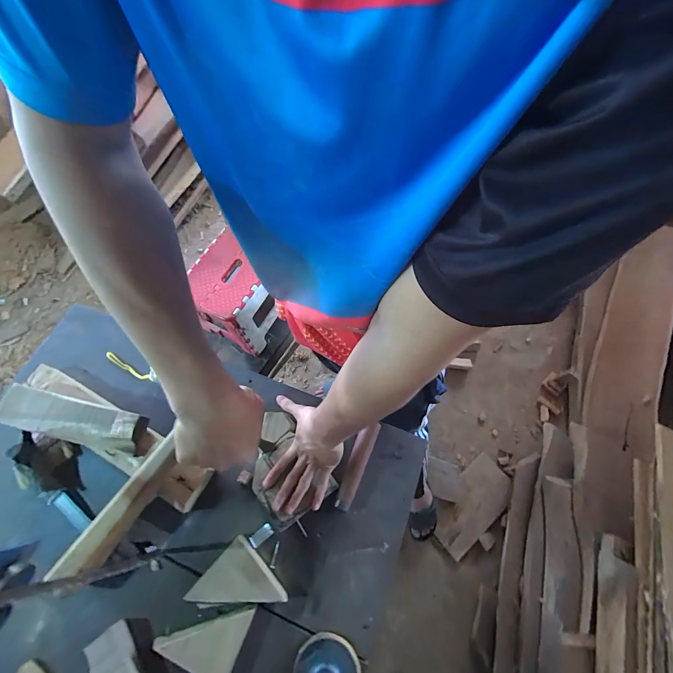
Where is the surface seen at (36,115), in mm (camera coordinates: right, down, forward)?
(-222, -164, 231)

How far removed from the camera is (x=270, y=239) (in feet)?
1.042

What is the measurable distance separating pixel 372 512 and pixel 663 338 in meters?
1.399

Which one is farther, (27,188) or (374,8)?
(27,188)

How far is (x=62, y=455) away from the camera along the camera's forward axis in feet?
1.780

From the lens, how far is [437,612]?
3.299 feet

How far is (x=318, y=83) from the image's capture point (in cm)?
13.6

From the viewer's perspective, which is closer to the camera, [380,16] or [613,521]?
[380,16]

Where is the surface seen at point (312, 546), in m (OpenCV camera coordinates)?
(-0.038, 0.335, 0.498)

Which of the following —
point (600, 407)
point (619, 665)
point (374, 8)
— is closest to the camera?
point (374, 8)

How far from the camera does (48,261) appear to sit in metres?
1.708

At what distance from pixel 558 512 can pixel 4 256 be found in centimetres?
278.0

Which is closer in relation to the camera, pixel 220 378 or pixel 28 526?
pixel 220 378

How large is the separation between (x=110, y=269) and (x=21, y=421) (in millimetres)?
473

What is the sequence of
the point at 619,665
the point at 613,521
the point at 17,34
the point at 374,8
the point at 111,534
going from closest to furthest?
the point at 374,8
the point at 17,34
the point at 111,534
the point at 619,665
the point at 613,521

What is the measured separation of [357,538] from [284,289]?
409 mm

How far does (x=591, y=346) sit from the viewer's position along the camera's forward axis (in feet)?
4.130

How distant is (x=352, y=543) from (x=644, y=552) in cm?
87.0

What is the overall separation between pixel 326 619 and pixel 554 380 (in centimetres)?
123.2

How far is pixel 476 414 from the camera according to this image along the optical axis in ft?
4.149

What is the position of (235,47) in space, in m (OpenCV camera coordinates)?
(-0.051, -0.147, 0.158)

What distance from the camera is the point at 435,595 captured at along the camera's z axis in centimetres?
103.6

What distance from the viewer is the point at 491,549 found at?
1062 millimetres
